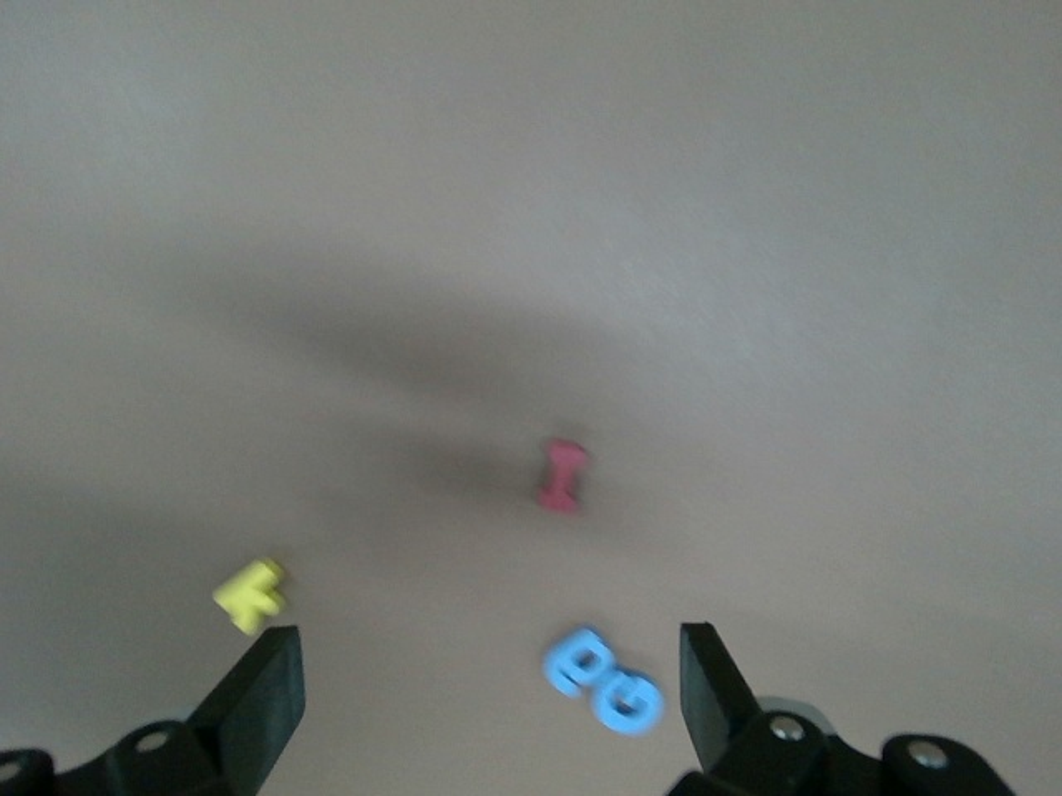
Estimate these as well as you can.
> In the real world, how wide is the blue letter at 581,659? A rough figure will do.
Approximately 3cm.
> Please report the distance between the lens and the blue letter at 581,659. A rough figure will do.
Approximately 32cm.
